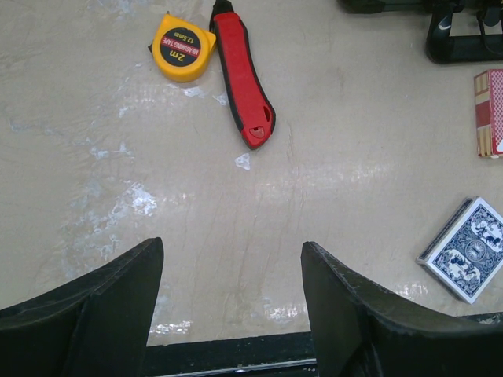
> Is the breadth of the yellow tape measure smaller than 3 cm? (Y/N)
N
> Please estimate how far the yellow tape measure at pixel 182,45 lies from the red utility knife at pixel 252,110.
approximately 9.4 cm
